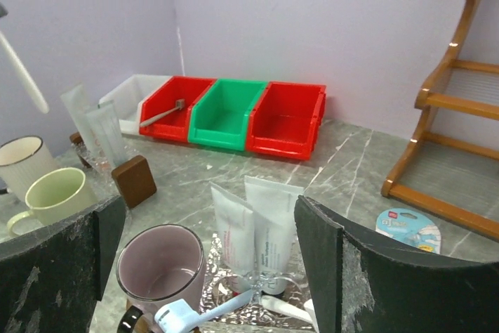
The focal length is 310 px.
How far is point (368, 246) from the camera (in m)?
0.08
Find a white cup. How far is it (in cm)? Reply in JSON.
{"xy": [21, 161], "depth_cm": 49.9}
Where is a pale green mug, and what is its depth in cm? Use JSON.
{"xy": [58, 186], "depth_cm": 48.0}
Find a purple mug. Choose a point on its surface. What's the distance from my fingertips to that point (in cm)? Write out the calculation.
Where the fingertips would meet: at (208, 205), depth ≈ 14.9 cm
Purple mug: at (161, 263), depth ≈ 36.8 cm
Forward = object depth - fingertip depth = 36.8 - 14.9 = 21.9 cm
Right of the fingertips ≈ -6.5 cm
Down from the fingertips ≈ 9.7 cm
Distance = √(forward² + right² + down²) = √(21.9² + (-6.5)² + 9.7²) = 24.8 cm
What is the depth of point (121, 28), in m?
0.72
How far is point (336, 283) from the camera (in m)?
0.10
